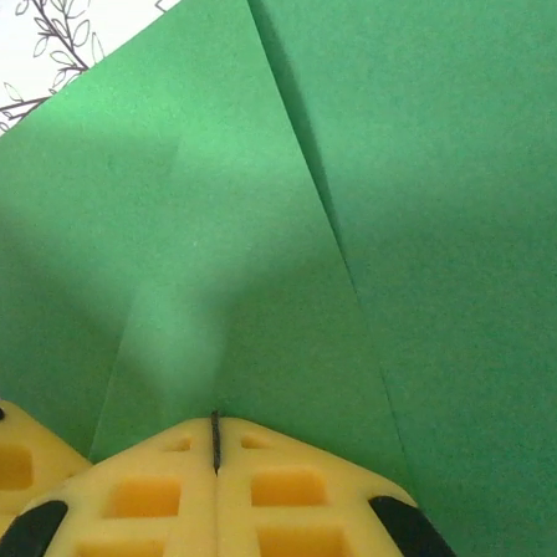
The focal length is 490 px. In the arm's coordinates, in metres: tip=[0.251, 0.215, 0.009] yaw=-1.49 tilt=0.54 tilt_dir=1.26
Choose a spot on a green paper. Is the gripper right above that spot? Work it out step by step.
Green paper: pixel (440, 81)
Going straight down, the gripper lands at: (219, 440)
Offset right in the image ≈ 0.033 m
Offset up in the image ≈ 0.064 m
Image right, in the arm's axes = (cos(yaw), sin(yaw)) = (cos(-1.49), sin(-1.49)) = (0.081, -0.997)
Image up, in the arm's axes = (-sin(yaw), cos(yaw)) = (0.997, 0.081)
Move = offset right · image right + offset up · image up = 0.033 · (0.081, -0.997) + 0.064 · (0.997, 0.081) = (0.066, -0.028) m
Target = tip + move = (0.251, 0.215) + (0.066, -0.028) = (0.317, 0.187) m
Distance to move = √(0.066² + (-0.028)²) = 0.072 m
Lined up (within 0.02 m)? 0.072 ≥ 0.02, so no
